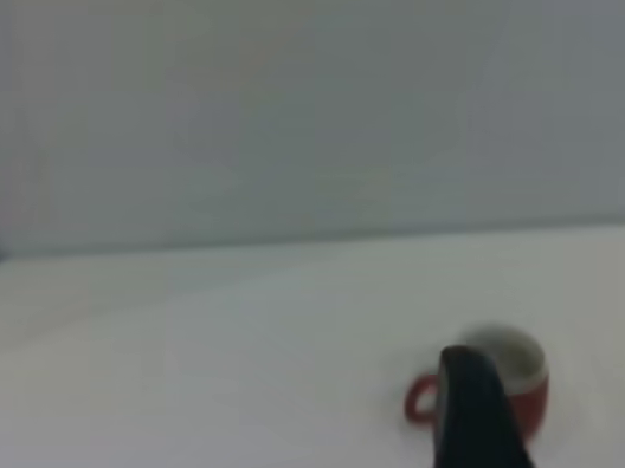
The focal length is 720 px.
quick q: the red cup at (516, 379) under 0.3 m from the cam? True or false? false
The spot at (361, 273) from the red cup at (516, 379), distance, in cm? around 24.3 cm
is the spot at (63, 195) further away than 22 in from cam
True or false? true
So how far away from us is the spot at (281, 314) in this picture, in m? around 0.782 m
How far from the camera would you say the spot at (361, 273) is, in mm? around 833 mm
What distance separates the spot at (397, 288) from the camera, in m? around 0.809 m
